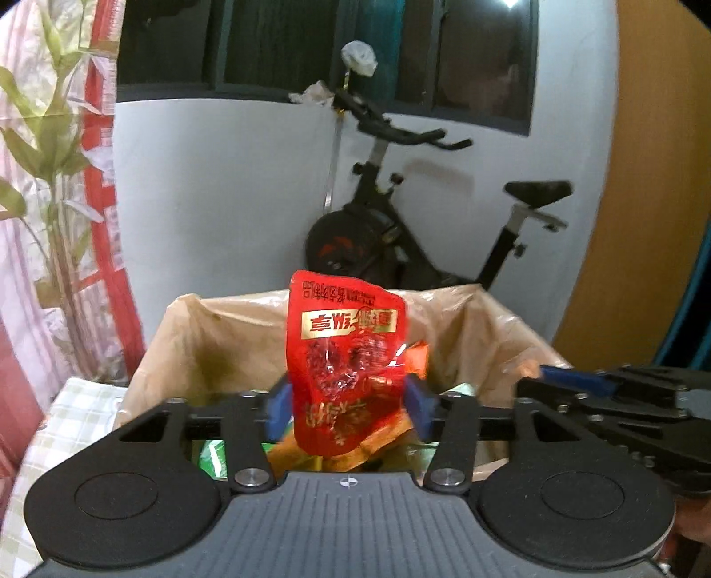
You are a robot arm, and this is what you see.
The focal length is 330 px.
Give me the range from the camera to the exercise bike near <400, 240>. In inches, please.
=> Roughly 50.2 in
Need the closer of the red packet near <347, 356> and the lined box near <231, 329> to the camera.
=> The red packet
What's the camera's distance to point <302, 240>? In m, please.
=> Roughly 1.586 m
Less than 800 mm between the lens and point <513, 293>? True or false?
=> False
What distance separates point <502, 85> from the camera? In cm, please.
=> Roughly 109.9 cm
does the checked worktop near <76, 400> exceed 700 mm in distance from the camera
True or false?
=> False
